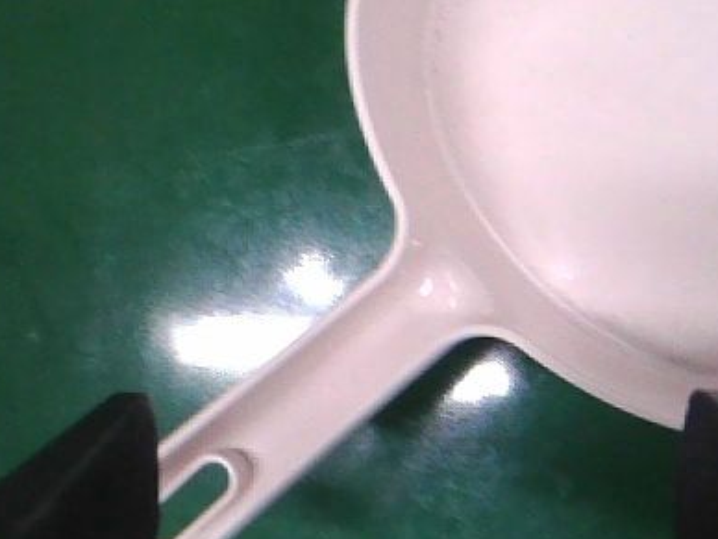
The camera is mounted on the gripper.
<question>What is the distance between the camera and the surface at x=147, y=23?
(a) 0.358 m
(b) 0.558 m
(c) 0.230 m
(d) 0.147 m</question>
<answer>a</answer>
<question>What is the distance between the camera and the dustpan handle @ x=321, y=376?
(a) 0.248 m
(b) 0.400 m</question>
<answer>a</answer>
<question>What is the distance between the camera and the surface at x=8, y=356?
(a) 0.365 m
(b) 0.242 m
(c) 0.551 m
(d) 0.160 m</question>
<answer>a</answer>
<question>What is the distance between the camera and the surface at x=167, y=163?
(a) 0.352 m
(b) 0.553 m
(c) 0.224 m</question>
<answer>a</answer>
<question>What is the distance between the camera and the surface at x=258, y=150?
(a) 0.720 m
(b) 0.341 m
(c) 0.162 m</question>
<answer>b</answer>
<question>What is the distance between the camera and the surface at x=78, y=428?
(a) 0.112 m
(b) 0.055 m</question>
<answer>a</answer>
